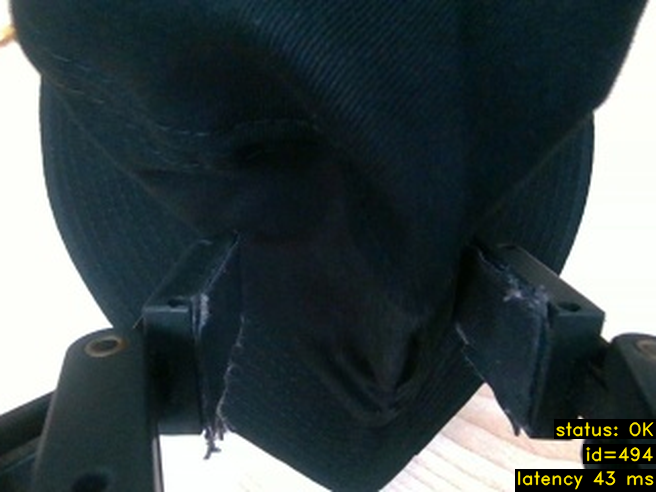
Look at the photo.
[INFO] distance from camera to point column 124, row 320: 18.9 cm
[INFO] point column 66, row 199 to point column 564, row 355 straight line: 19.5 cm
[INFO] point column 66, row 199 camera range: 18.9 cm
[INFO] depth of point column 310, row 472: 18.5 cm
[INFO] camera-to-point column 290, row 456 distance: 18.5 cm
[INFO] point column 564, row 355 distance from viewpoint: 7.5 cm
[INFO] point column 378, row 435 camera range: 18.2 cm
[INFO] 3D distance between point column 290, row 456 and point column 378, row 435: 3.8 cm
